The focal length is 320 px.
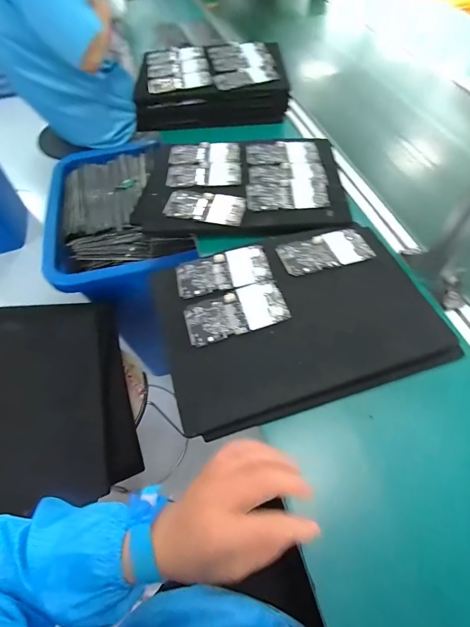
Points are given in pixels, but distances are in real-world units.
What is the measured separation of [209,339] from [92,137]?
105.7 centimetres

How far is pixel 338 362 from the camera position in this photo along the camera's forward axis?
38.2cm

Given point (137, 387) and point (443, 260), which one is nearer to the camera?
point (443, 260)

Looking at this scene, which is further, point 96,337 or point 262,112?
point 262,112

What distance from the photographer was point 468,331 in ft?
1.407

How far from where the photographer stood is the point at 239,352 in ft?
1.297

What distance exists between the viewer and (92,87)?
3.368ft

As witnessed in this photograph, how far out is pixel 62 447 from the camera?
57.1 cm

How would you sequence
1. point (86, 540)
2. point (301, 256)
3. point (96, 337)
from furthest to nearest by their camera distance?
point (96, 337) > point (301, 256) > point (86, 540)

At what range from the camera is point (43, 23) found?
2.836ft

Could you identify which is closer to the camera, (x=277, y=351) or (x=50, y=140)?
(x=277, y=351)

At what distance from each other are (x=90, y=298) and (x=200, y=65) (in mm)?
584

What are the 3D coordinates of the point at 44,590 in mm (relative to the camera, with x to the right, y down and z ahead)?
(-152, 222, 252)

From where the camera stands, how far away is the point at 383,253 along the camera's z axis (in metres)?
0.476

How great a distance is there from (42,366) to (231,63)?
786 millimetres

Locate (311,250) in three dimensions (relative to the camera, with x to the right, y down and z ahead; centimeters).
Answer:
(11.6, -9.5, 47.5)

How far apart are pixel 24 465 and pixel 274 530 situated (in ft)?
1.566

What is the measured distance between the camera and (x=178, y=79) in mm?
690

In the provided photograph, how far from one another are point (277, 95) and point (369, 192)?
1.098 feet

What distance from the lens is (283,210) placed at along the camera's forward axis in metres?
0.533

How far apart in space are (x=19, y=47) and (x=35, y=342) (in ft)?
2.824

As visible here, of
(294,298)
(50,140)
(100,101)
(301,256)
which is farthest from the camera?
(50,140)

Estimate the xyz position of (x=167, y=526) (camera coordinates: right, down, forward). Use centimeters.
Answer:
(-5.6, 17.8, 26.3)
